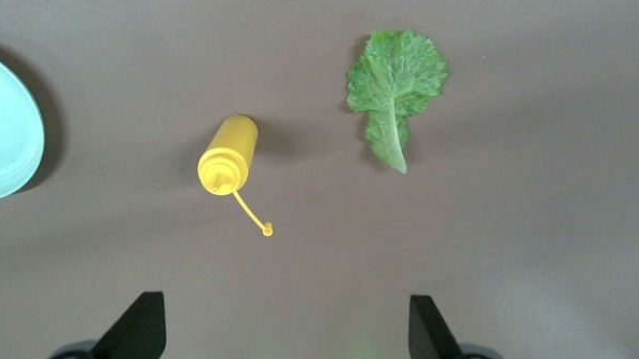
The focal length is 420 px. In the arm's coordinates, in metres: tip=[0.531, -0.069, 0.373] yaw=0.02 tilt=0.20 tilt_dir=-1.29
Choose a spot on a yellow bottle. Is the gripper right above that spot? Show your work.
Yellow bottle: at (225, 161)
Spot straight below the gripper: (290, 108)
Offset right in the image ≈ -0.060 m
Offset up in the image ≈ -0.018 m
Image right, in the arm's axes = (cos(yaw), sin(yaw)) = (cos(0.02), sin(0.02)) = (1.000, 0.020)
Image up, in the arm's axes = (-sin(yaw), cos(yaw)) = (-0.020, 1.000)
Move = offset right × image right + offset up × image up = -0.060 × (1.000, 0.020) + (-0.018) × (-0.020, 1.000) = (-0.060, -0.019) m
New position = tip + move = (0.531, -0.069) + (-0.060, -0.019) = (0.471, -0.088) m
Length of the move = √((-0.060)² + (-0.019)²) = 0.063 m
Lined up (within 0.02 m)? 0.063 ≥ 0.02, so no
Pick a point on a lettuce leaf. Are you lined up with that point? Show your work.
Lettuce leaf: at (398, 74)
Spot straight below the gripper: (290, 108)
Offset right in the image ≈ 0.129 m
Offset up in the image ≈ 0.042 m
Image right, in the arm's axes = (cos(yaw), sin(yaw)) = (cos(0.02), sin(0.02)) = (1.000, 0.020)
Image up, in the arm's axes = (-sin(yaw), cos(yaw)) = (-0.020, 1.000)
Move = offset right × image right + offset up × image up = 0.129 × (1.000, 0.020) + 0.042 × (-0.020, 1.000) = (0.128, 0.045) m
New position = tip + move = (0.531, -0.069) + (0.128, 0.045) = (0.659, -0.024) m
Length of the move = √(0.128² + 0.045²) = 0.136 m
Lined up (within 0.02 m)? 0.136 ≥ 0.02, so no
